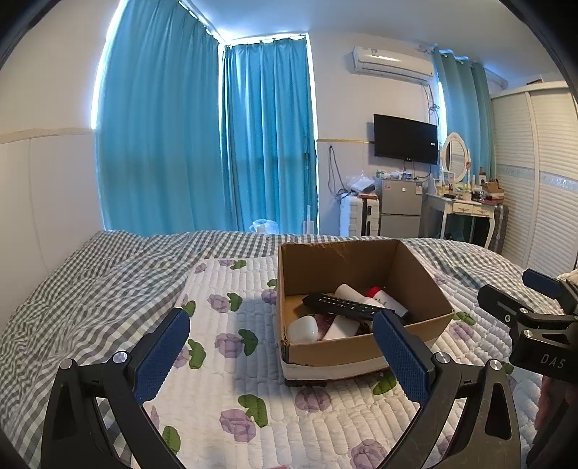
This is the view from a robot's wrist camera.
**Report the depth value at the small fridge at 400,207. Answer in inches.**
65.4 inches.

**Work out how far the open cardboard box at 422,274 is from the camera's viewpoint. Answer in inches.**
11.1 inches.

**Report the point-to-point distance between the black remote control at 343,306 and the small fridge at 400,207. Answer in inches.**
66.5 inches.

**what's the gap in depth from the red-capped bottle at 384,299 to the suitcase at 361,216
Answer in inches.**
54.6 inches.

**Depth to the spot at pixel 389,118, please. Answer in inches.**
65.6 inches.

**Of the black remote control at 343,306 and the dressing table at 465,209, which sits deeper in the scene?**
The dressing table.

